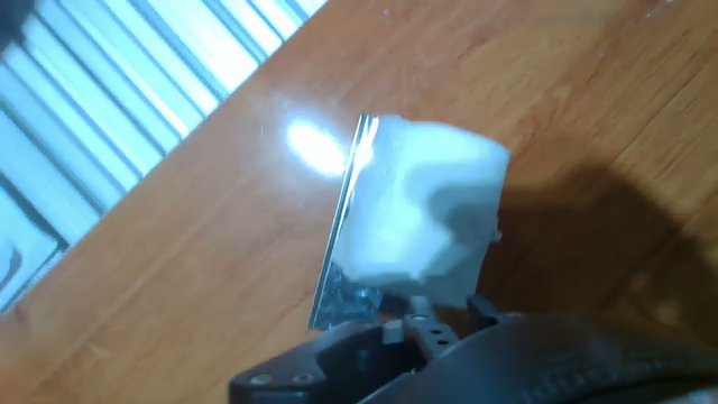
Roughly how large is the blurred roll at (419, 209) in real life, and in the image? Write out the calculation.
Real span ≈ 11.0 cm
Endpoints: (399, 294), (440, 123)
Apparent span = sqrt((440 - 399)^2 + (294 - 123)^2) = 176 px
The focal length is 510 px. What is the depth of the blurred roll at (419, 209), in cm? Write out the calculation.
Distance from the camera = focal length * real span / apparent span = 510 * 11.0 / 176 = 31.9 cm
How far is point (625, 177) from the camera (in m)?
0.427
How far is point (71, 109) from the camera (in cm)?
42.1
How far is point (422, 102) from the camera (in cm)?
42.2
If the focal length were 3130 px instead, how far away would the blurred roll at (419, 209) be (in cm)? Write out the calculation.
Distance from the camera = focal length * real span / apparent span = 3130 * 11.0 / 176 = 195.6 cm
